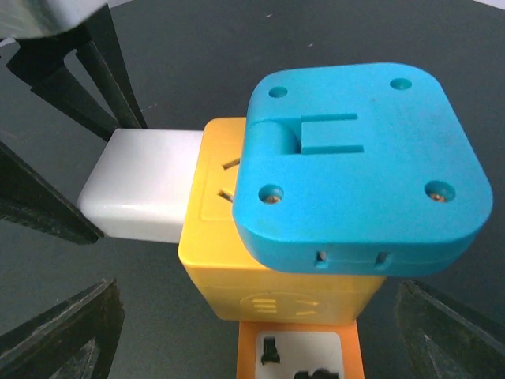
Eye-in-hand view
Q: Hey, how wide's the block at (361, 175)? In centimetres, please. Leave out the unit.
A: 5.3
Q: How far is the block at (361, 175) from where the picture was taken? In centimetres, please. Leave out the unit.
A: 6.9
